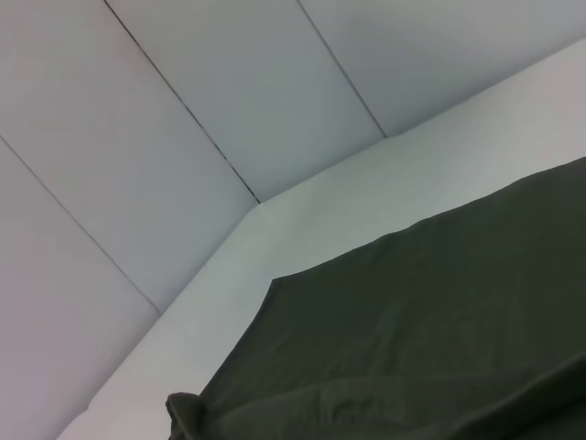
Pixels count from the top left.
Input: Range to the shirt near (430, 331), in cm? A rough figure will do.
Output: 46 centimeters
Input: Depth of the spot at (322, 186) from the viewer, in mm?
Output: 1071 millimeters
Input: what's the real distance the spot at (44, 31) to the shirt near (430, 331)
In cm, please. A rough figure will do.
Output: 92 centimeters
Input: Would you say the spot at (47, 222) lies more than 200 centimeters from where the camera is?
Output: no
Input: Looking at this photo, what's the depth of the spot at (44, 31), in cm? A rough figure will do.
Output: 102 centimeters
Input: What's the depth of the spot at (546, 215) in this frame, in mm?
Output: 490 millimeters
